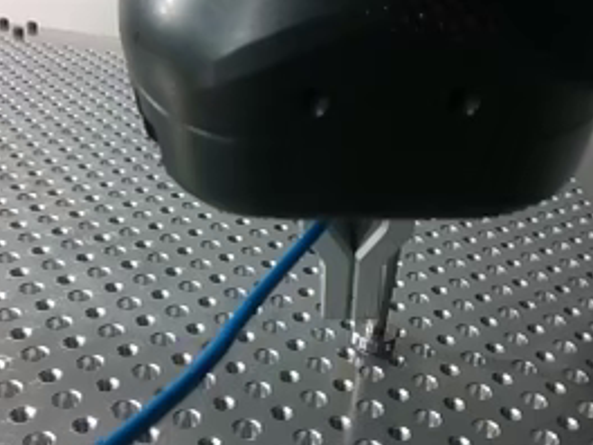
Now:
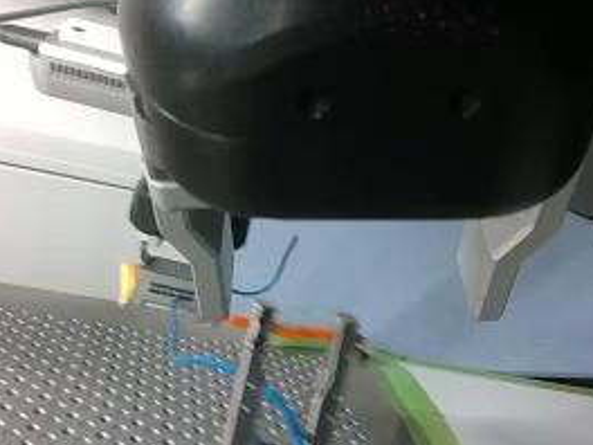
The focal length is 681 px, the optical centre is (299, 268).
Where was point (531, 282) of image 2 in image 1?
out of view
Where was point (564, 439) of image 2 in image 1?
out of view
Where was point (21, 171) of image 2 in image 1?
out of view
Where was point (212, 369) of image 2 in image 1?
hidden
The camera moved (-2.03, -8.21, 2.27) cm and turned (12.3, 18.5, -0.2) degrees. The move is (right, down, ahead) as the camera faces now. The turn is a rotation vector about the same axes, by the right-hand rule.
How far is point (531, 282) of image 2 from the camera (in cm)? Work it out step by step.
Same point in image 1: out of view, so can't triangulate
Depth by eye ≈ 93.4 cm
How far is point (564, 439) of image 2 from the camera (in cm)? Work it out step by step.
Same point in image 1: out of view, so can't triangulate
Depth by eye ≈ 60.4 cm
